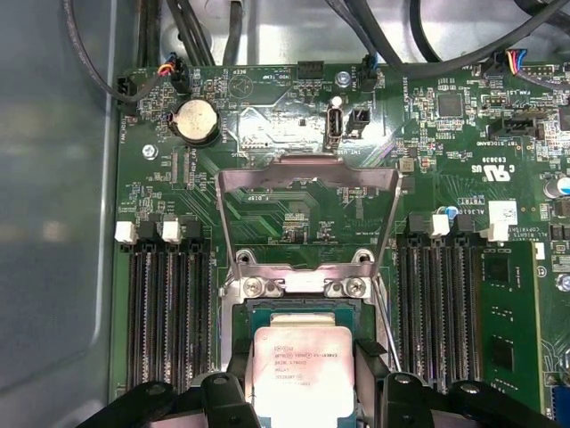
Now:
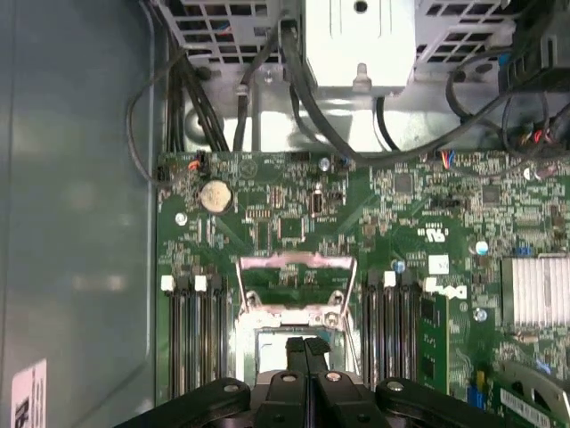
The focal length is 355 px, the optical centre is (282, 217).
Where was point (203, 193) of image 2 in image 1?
[180, 115]
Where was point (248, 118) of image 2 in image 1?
[243, 34]
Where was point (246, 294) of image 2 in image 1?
[235, 253]
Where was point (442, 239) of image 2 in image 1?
[506, 178]
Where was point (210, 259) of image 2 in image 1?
[188, 205]
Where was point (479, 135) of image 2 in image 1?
[547, 49]
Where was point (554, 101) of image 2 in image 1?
out of view
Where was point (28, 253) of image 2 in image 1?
out of view
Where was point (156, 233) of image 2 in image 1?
[116, 171]
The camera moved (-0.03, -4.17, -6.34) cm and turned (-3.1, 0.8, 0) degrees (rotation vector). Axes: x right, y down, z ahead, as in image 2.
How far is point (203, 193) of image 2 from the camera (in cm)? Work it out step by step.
Match in image 1: (180, 115)
Lens distortion: small
Corrected for the turn = (180, 115) rotated by (3.1, -0.8, 0) degrees = (173, 93)
Shift in y = 93 − 193 = -100 px
Pixels from centre = 93 − 217 = -124 px
Depth = (focal length × move down − pixels from centre × move ahead) ÷ shift = (355 × (-4.17) − (-124) × (-6.34)) ÷ (-100) = (-1480.35 − 786.16) ÷ (-100) = -2266.51 ÷ (-100) = 22.7 cm
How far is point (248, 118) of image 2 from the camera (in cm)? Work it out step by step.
Match in image 1: (243, 34)
Lens distortion: small
Corrected for the turn = (243, 34) rotated by (3.1, -0.8, 0) degrees = (237, 9)
Shift in y = 9 − 118 = -109 px
Pixels from centre = 9 − 217 = -208 px
Depth = (focal length × move down − pixels from centre × move ahead) ÷ shift = (355 × (-4.17) − (-208) × (-6.34)) ÷ (-109) = (-1480.35 − 1318.72) ÷ (-109) = -2799.07 ÷ (-109) = 25.7 cm
